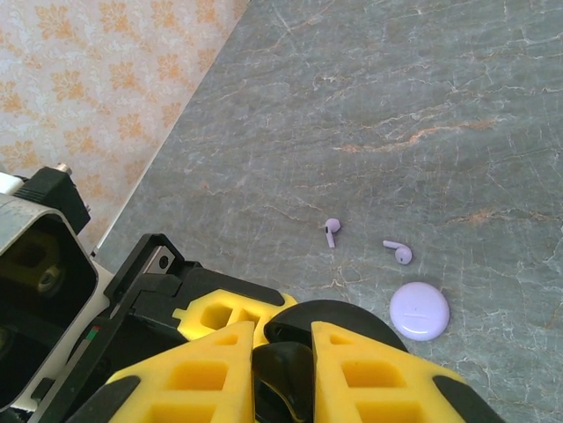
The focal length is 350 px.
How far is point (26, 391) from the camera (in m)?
0.115
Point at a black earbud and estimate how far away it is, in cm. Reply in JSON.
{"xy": [286, 379], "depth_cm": 8.6}
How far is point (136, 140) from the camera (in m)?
0.695
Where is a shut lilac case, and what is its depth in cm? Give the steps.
Pixel: (420, 310)
Opposite edges: (390, 311), (449, 311)
Apparent span = 449 − 390 = 59 px
Physical span ≈ 4.9 cm
Distance = focal length × physical span ÷ apparent span = 350 × 4.9 ÷ 59 = 29.1 cm
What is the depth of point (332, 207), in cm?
40.1
